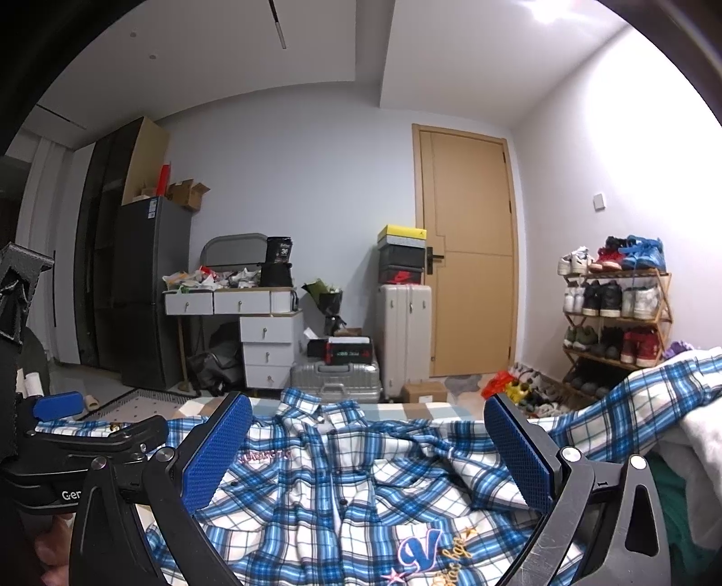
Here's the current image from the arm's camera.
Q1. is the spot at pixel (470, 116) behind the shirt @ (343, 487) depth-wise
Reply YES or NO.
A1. YES

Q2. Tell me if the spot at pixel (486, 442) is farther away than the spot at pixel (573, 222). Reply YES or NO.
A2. NO

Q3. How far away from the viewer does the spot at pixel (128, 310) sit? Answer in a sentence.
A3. The range from the camera to the spot at pixel (128, 310) is 1.43 m.

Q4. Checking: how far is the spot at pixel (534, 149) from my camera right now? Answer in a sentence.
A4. The spot at pixel (534, 149) has a depth from the camera of 1.71 m.

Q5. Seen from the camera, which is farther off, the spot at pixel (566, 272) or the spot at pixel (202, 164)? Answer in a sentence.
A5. Of the spot at pixel (566, 272) and the spot at pixel (202, 164), the more distant from the viewpoint is the spot at pixel (202, 164).

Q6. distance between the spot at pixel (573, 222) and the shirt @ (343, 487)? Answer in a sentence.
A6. The distance from the spot at pixel (573, 222) to the shirt @ (343, 487) is 1.98 m.

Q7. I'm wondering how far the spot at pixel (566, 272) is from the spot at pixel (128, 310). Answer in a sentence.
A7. The distance separating the spot at pixel (128, 310) and the spot at pixel (566, 272) is roughly 2.80 m.

